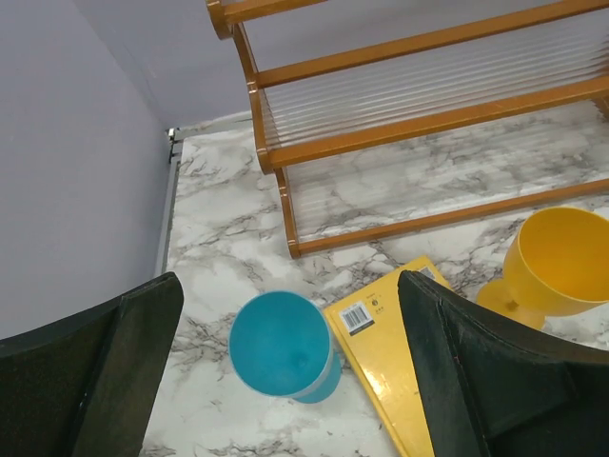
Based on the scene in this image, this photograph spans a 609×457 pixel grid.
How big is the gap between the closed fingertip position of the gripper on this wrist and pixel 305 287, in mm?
342

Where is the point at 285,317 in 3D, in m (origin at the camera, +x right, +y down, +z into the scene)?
(-0.020, 0.077, 0.343)

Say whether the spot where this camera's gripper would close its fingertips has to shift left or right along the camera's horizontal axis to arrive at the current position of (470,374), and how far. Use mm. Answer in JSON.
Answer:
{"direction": "right", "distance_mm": 45}

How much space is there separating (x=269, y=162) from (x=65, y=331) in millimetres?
312

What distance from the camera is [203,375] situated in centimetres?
45.5

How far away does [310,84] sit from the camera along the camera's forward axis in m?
0.460

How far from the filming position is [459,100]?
0.558 m

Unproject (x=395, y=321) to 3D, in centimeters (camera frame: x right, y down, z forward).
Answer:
(10.2, 10.2, 43.5)

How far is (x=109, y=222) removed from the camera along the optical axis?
1.605 ft

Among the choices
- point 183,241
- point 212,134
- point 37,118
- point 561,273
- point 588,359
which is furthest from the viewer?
point 212,134

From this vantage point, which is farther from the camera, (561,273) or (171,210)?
(171,210)

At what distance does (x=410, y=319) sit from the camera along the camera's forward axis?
0.135 meters

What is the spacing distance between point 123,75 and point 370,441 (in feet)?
1.979

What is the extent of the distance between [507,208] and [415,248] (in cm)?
12.7

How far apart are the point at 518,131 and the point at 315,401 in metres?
0.470

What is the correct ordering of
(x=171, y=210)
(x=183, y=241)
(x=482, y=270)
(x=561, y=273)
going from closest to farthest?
(x=561, y=273), (x=482, y=270), (x=183, y=241), (x=171, y=210)

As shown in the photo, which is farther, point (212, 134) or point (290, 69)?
point (212, 134)

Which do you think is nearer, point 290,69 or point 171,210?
point 290,69

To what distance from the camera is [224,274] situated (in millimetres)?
514

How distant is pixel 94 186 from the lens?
0.469m

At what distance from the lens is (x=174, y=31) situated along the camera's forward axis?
52.1cm

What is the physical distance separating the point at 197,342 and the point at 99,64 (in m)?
0.402

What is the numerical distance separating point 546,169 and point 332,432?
0.442 meters

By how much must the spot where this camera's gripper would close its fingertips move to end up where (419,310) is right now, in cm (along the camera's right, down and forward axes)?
(4.4, 0.7, -2.4)

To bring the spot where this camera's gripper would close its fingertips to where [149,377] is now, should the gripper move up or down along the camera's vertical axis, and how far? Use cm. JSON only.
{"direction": "down", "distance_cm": 2.7}

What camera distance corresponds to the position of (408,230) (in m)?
0.489

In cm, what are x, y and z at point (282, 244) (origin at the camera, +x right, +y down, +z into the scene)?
(-3.6, 1.5, 52.1)
